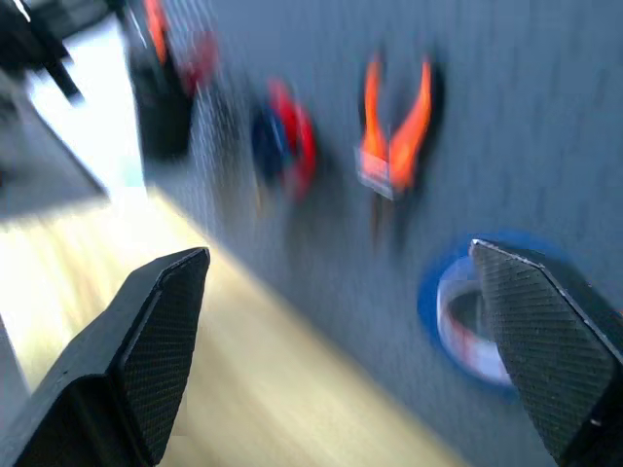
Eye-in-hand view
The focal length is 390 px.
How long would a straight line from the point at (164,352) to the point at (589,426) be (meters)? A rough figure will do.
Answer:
About 0.08 meters
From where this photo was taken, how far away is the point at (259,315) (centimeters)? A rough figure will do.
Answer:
About 51 centimeters
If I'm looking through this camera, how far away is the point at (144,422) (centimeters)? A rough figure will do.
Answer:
About 7 centimeters
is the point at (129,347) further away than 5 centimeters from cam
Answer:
Yes
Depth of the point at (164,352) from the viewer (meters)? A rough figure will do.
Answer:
About 0.07 meters
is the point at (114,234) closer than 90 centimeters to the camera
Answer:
Yes
